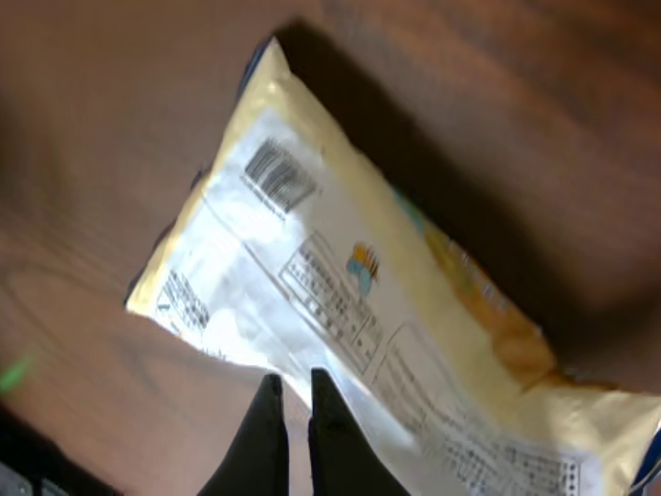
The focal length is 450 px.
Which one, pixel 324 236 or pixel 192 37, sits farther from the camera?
pixel 192 37

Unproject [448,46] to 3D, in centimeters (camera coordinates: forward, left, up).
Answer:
(15.8, -4.0, 7.0)

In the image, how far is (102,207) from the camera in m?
0.23

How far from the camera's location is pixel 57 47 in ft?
0.65

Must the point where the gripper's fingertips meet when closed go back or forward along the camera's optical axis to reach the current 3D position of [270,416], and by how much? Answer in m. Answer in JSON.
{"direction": "back", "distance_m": 0.019}

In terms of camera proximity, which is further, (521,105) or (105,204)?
(105,204)

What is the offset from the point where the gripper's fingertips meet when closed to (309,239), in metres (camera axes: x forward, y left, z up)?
(0.043, -0.003, 0.037)

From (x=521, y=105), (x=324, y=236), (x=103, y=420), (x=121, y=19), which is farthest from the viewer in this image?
(x=103, y=420)

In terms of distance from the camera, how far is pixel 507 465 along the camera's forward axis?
0.15 metres

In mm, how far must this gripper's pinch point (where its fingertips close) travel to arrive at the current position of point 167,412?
233

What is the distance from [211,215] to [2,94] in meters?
0.17

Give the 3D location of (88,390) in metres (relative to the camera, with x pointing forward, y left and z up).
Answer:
(0.309, 0.176, -0.104)

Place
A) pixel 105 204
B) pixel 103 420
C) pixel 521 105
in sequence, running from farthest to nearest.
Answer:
pixel 103 420 > pixel 105 204 > pixel 521 105

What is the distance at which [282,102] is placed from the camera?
144mm

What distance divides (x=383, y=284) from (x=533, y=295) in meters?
0.08

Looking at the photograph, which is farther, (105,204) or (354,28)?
(105,204)

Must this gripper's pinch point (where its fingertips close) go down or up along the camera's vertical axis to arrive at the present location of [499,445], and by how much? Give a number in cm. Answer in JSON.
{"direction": "down", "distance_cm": 2.8}

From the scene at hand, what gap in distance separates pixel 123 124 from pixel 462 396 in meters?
0.19

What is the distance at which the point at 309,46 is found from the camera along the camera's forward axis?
17.0cm

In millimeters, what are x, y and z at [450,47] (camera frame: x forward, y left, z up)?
(158, -41, 69)

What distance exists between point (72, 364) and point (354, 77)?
27.7 centimetres

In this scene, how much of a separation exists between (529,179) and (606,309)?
5.9 centimetres

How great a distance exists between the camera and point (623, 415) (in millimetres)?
149

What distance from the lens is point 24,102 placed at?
218 millimetres

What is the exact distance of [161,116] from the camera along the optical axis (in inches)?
7.78

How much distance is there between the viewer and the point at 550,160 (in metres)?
0.17

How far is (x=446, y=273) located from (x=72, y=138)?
194 mm
